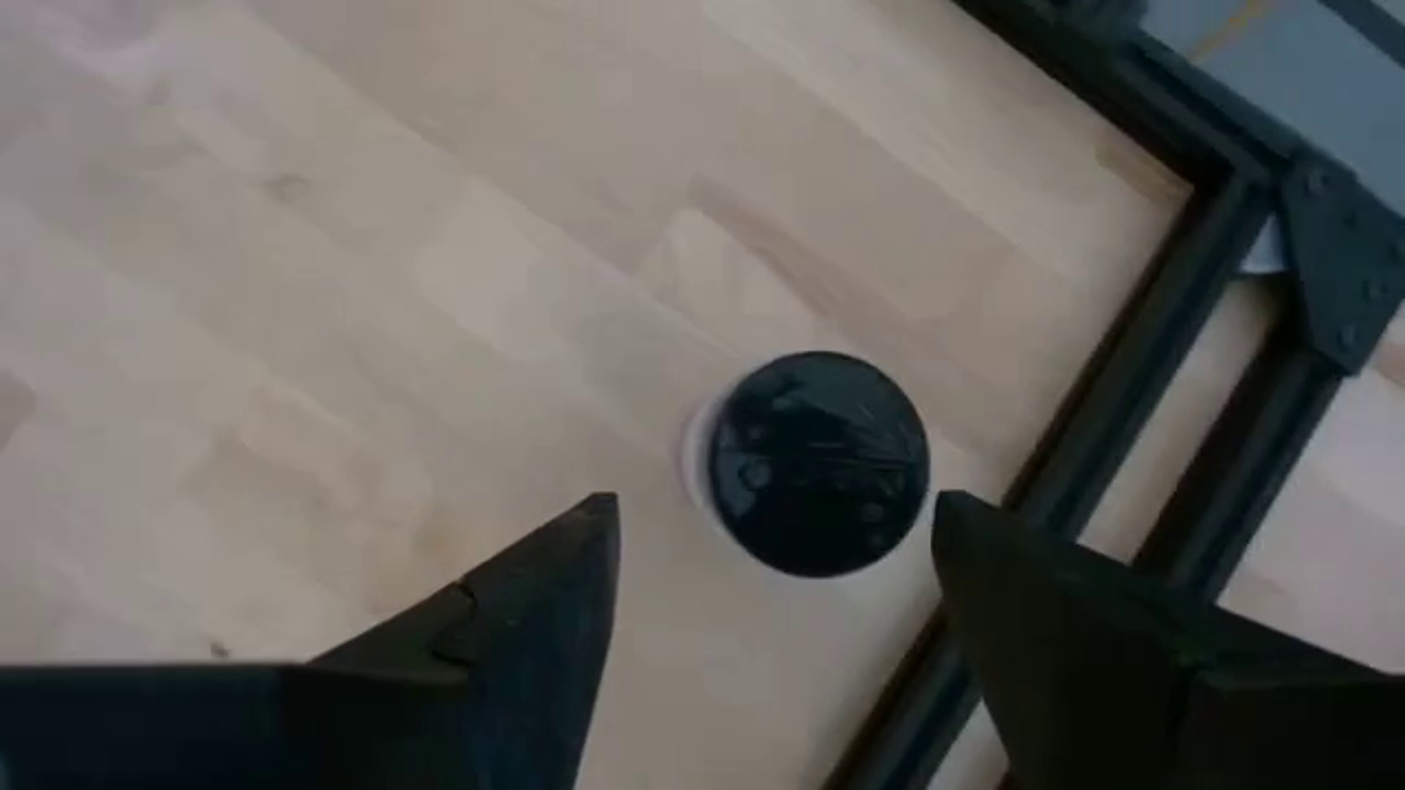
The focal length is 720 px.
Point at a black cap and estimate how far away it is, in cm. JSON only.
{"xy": [817, 466], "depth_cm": 14.0}
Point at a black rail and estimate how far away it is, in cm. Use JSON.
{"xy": [1142, 376], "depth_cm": 25.4}
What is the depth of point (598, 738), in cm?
23.8
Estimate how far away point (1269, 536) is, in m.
0.258
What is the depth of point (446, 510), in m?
0.238
